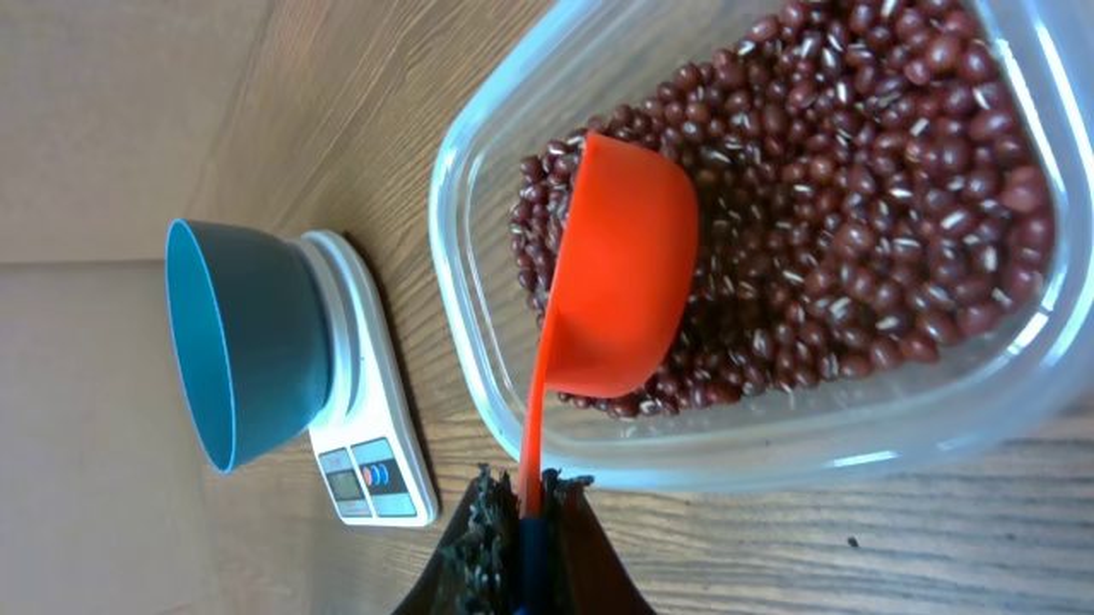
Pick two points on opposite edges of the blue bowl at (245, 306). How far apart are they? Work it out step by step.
True span ≈ 13.9 cm
Edges: (230, 226), (271, 450)
Span in the image = √((271 - 230)² + (450 - 226)²) = 228 px
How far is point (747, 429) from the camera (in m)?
0.119
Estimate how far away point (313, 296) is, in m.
0.349
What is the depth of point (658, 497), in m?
0.226
